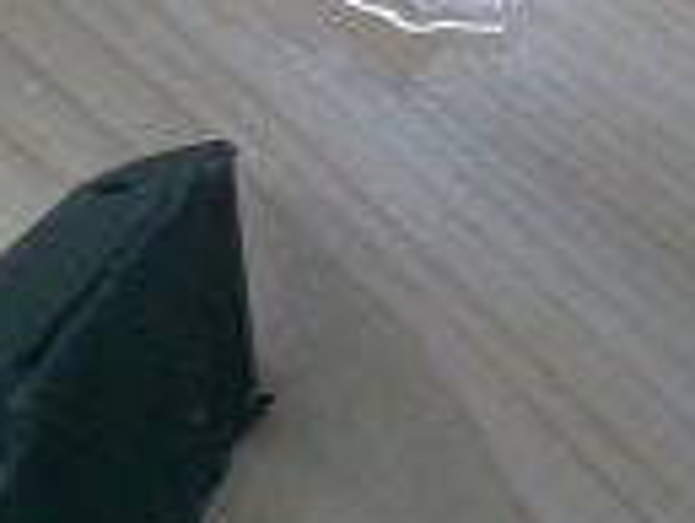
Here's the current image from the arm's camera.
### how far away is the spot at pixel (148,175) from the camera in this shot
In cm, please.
8.5 centimeters

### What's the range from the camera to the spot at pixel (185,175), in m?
0.083 meters

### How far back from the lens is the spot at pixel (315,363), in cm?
10.7 centimeters

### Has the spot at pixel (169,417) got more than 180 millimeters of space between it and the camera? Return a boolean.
false

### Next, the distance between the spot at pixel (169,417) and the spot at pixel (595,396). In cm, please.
3.9 centimeters

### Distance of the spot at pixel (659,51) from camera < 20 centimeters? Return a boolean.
true

